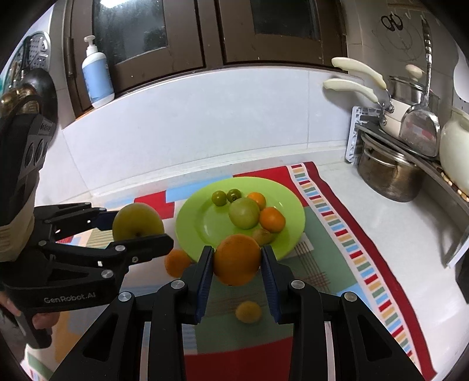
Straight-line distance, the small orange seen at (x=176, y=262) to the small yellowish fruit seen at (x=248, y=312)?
11.5 cm
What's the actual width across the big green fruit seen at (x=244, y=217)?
4.8 cm
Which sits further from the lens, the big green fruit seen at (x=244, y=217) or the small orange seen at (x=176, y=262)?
the big green fruit
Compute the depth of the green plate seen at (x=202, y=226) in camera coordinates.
31.1 cm
